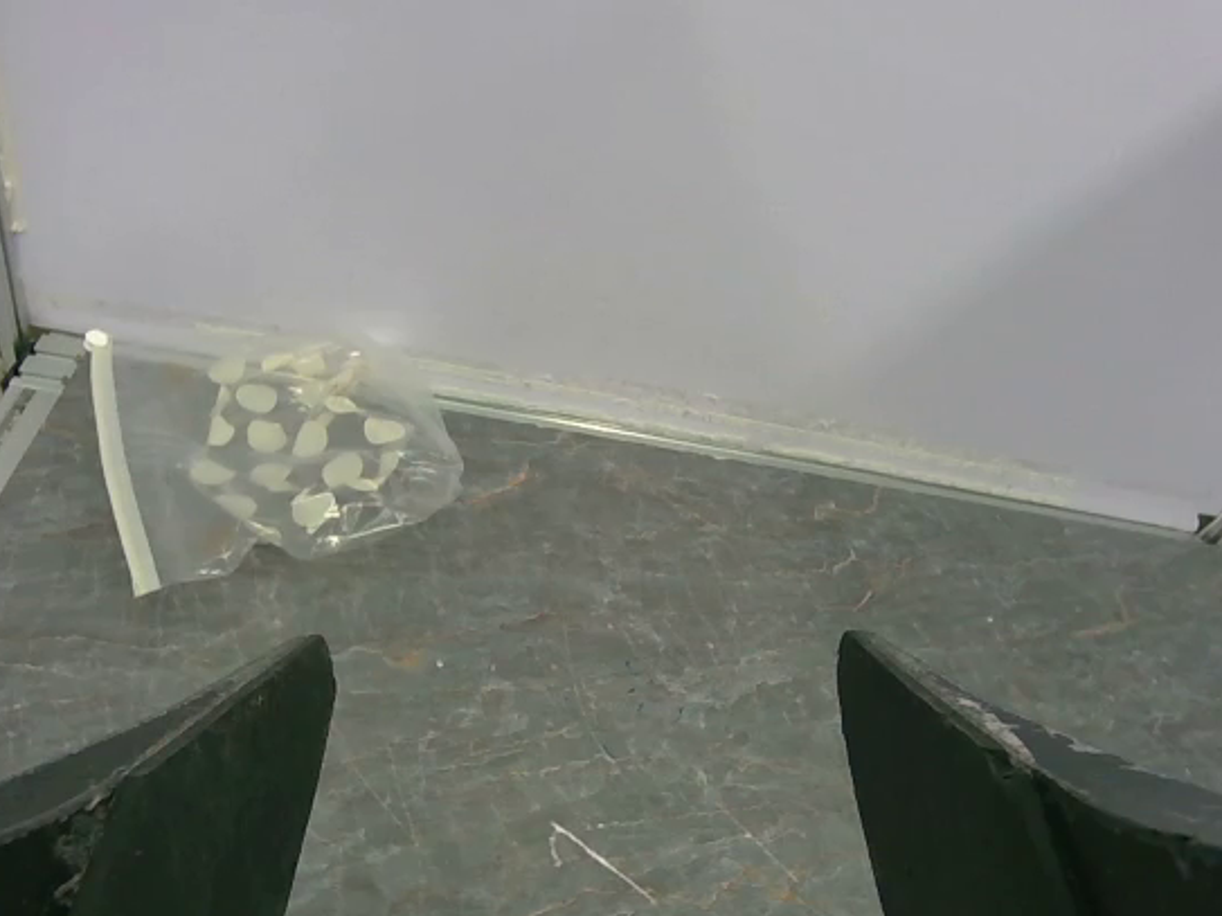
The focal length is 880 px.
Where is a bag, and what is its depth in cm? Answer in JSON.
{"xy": [302, 448], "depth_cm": 63.5}
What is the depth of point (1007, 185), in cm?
68.5
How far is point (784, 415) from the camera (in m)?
0.82
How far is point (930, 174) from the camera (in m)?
0.67
